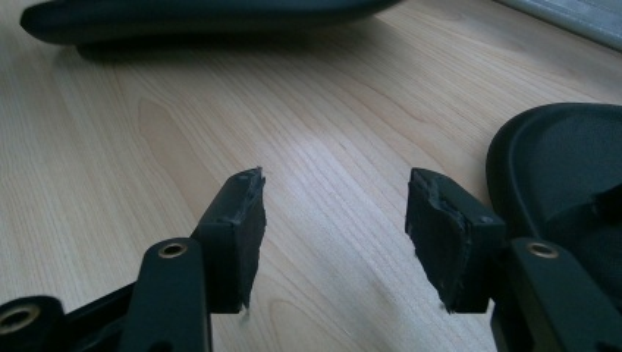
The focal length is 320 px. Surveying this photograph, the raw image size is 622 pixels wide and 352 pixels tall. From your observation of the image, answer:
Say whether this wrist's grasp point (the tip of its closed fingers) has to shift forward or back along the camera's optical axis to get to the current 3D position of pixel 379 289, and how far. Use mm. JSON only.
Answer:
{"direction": "forward", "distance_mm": 34}

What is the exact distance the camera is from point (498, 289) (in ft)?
0.233

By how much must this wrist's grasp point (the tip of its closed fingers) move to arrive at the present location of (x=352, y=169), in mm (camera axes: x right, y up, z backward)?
(15, 10, -68)

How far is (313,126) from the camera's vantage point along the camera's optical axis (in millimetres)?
199

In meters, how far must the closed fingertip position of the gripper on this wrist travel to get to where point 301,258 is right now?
0.059

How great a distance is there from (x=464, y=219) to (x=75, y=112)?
26.5cm

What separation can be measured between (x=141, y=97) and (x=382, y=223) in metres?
0.191

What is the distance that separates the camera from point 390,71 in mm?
216

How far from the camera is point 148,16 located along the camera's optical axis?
0.216 m

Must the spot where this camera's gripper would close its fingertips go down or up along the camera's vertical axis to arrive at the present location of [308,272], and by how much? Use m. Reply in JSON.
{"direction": "down", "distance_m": 0.040}

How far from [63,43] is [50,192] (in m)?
0.123

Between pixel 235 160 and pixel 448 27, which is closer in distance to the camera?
pixel 235 160

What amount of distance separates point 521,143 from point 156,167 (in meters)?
0.202

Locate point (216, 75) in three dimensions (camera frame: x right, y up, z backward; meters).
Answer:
(-0.069, 0.073, -0.233)

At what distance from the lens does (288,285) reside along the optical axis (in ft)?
0.499

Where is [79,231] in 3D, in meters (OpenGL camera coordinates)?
(-0.131, -0.031, -0.180)

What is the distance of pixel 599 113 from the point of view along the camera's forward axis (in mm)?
155

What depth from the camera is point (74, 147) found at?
0.699 ft

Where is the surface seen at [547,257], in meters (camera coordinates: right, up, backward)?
(0.049, -0.017, -0.065)

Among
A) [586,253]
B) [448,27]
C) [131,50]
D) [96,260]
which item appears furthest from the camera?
[131,50]

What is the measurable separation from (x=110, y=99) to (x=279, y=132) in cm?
13.5

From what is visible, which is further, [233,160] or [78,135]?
[78,135]

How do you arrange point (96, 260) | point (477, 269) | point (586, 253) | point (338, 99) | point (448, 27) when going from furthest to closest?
point (448, 27) → point (338, 99) → point (96, 260) → point (586, 253) → point (477, 269)

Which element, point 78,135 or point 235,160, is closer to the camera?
point 235,160

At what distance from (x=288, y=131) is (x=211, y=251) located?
0.444ft

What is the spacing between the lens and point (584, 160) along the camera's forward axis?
0.481 feet

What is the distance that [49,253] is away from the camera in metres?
0.175
